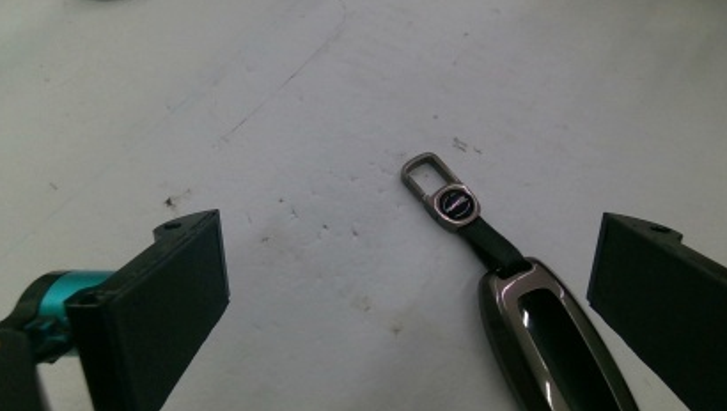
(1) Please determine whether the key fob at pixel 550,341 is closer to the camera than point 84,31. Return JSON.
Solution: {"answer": true}
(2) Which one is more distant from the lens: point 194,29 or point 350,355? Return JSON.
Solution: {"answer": "point 194,29"}
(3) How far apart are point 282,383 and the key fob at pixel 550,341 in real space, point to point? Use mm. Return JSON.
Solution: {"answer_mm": 104}
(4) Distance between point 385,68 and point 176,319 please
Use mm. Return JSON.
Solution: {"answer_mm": 189}
